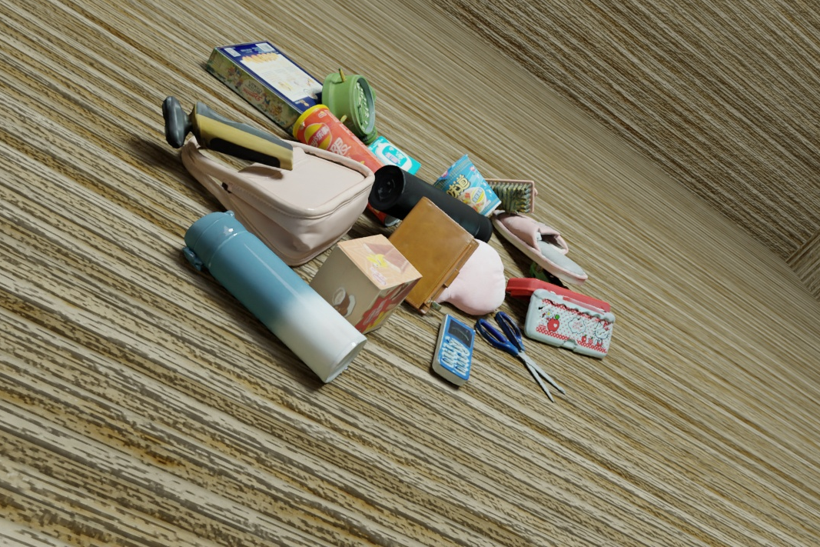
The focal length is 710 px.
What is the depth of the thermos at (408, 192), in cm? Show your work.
Opposite edges: (373, 182), (490, 236)
True size parallel to the image plane ≈ 19.7 cm
Apparent size = √((490 - 373)² + (236 - 182)²) = 129 px
Depth = focal length × true size / apparent size = 710 × 19.7 / 129 = 108.4 cm
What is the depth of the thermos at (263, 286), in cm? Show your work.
Opposite edges: (195, 222), (348, 366)
True size parallel to the image plane ≈ 22.4 cm
Apparent size = √((348 - 195)² + (366 - 222)²) = 210 px
Depth = focal length × true size / apparent size = 710 × 22.4 / 210 = 75.7 cm
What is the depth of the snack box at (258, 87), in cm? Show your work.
Opposite edges: (217, 46), (303, 112)
True size parallel to the image plane ≈ 18.3 cm
Apparent size = √((303 - 217)² + (112 - 46)²) = 108 px
Depth = focal length × true size / apparent size = 710 × 18.3 / 108 = 120.3 cm
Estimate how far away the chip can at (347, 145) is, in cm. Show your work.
Opposite edges: (295, 120), (399, 222)
True size parallel to the image plane ≈ 22.9 cm
Apparent size = √((399 - 295)² + (222 - 120)²) = 146 px
Depth = focal length × true size / apparent size = 710 × 22.9 / 146 = 111.4 cm
